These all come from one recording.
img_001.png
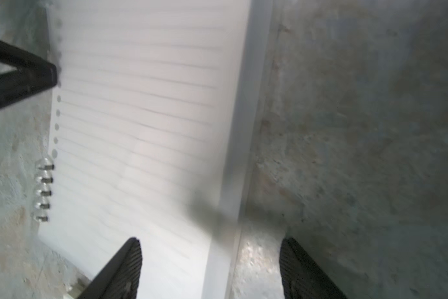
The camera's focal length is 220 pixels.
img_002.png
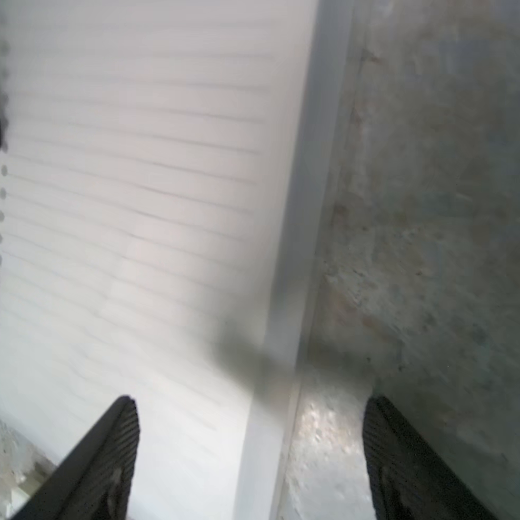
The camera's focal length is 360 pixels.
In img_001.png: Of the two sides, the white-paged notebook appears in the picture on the left.
